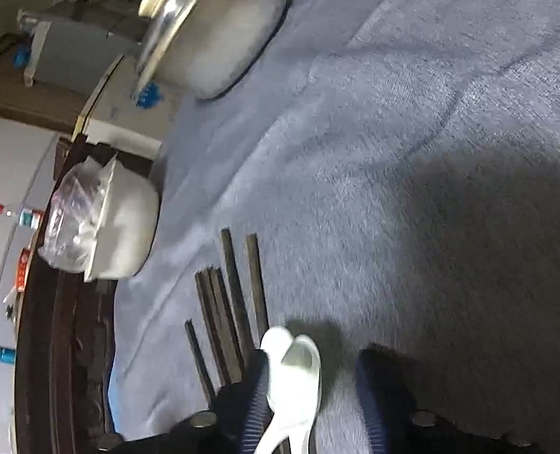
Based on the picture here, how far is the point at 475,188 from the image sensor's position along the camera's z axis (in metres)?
0.10

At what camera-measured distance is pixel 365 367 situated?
0.10 m

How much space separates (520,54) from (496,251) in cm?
8.3

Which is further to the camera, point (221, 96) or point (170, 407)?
point (221, 96)

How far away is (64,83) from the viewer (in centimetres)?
221.9

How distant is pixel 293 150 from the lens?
18.9 centimetres

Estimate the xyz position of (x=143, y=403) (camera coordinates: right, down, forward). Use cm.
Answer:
(-16.9, 20.2, 31.8)

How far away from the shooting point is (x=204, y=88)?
34.3 cm

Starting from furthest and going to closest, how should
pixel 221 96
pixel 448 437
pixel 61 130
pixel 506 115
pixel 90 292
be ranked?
pixel 61 130 → pixel 90 292 → pixel 221 96 → pixel 506 115 → pixel 448 437

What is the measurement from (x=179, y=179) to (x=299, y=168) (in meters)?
0.24

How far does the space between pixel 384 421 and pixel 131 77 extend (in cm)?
236.3

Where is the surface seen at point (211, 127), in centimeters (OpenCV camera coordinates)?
(-7.5, -10.8, 33.3)

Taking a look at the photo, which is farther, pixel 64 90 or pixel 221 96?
pixel 64 90

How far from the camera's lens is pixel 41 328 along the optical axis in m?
0.46

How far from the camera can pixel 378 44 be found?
0.15 m

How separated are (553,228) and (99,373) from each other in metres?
0.65

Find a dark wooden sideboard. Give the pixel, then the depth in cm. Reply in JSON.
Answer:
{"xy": [41, 376], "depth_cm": 40.6}

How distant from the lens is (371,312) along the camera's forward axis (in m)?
0.12

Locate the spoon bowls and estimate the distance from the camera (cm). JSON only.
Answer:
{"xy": [298, 376], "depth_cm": 12.8}
